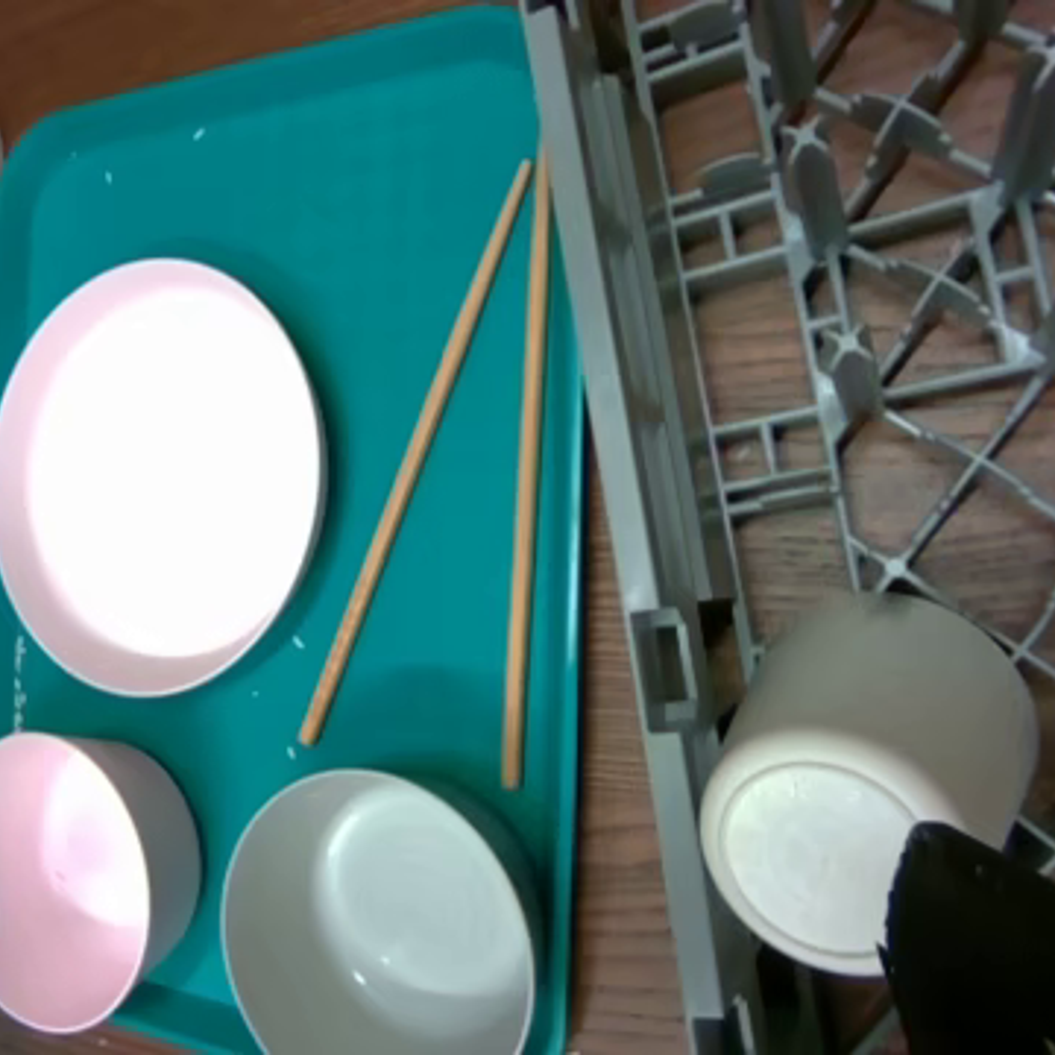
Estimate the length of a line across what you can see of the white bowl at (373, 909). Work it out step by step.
True size ≈ 10.9 cm
Opposite edges: (224, 912), (526, 912)
Apparent size = 526 - 224 = 302 px
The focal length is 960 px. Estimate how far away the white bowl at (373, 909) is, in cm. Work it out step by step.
Distance = focal length × true size / apparent size = 960 × 10.9 / 302 = 34.6 cm
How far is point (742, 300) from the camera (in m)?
0.31
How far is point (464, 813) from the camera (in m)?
0.33
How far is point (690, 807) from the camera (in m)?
0.22
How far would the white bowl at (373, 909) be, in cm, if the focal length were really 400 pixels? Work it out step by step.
Distance = focal length × true size / apparent size = 400 × 10.9 / 302 = 14.4 cm
